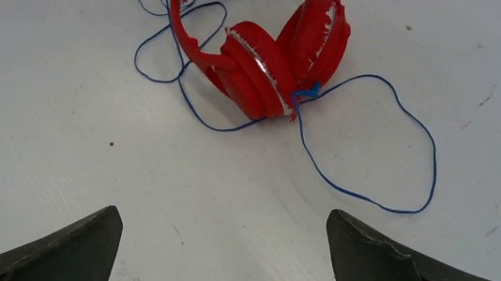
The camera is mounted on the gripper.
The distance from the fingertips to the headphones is 0.179 m.
